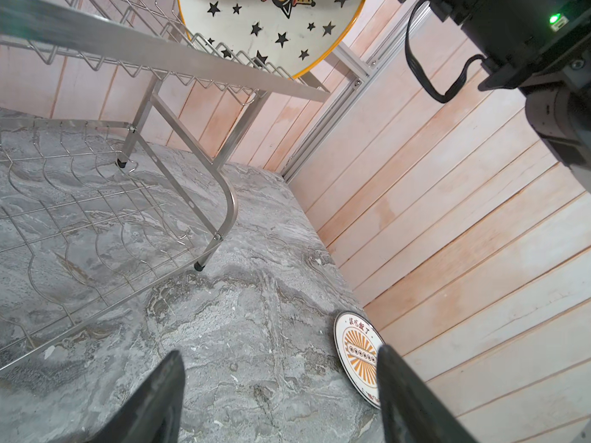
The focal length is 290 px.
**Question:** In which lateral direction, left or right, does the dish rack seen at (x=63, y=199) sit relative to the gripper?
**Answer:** That's left.

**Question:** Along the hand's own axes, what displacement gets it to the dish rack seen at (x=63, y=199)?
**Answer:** The gripper should go 12.0 inches left, 3.7 inches down and 11.5 inches forward.

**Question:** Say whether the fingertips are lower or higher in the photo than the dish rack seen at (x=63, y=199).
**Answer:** The fingertips are lower in the photo.

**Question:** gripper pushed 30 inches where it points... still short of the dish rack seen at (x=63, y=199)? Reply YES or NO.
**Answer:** NO

